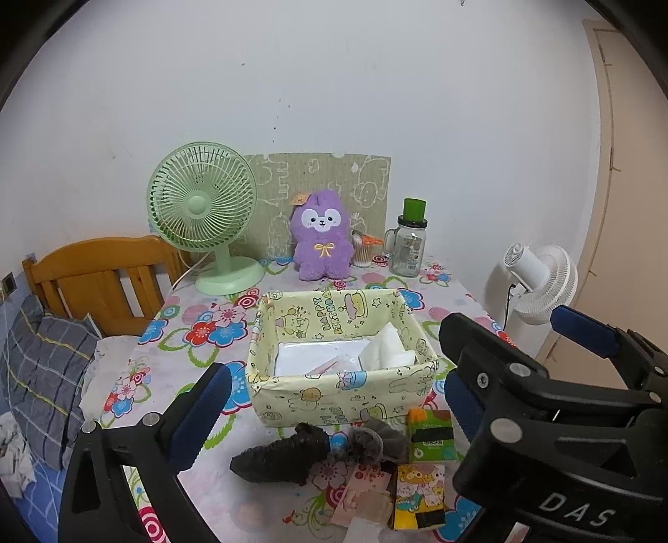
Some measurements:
- Depth estimate for the surface at 545,340, please. (in cm) Leave out the unit.
= 107.8
- Is the gap between the camera and the surface at 392,195 smaller than 100 cm? Answer yes or no.
= yes
- What's farther from the viewpoint: the surface at 247,142 or the surface at 482,379?
= surface at 247,142
- Find the distance between the surface at 300,128 and the camera. (in cm) Leave out the unit.
= 53.7
